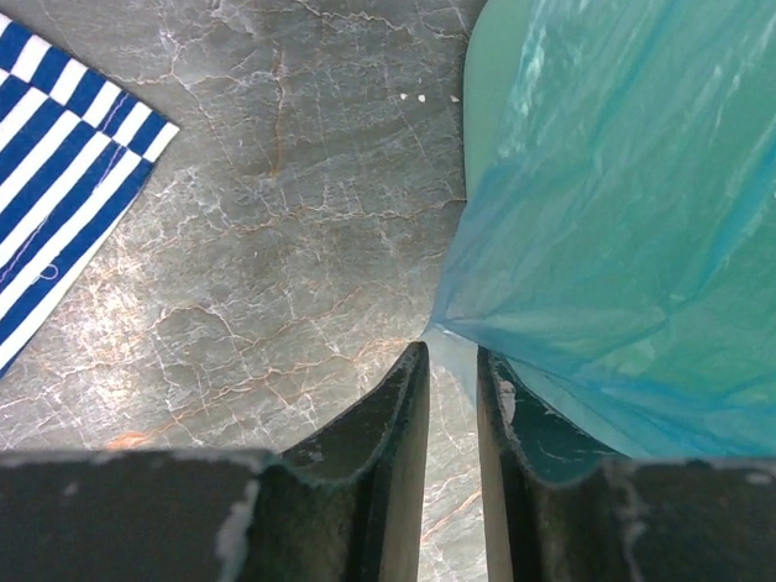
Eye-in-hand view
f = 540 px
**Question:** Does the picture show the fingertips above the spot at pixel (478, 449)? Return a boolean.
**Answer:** true

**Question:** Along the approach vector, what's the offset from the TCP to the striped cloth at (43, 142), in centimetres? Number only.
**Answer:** 5.3

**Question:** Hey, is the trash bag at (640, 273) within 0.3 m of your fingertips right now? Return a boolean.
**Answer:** true

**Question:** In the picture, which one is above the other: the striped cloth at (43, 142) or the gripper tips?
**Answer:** the striped cloth at (43, 142)

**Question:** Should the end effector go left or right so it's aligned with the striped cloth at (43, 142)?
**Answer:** left

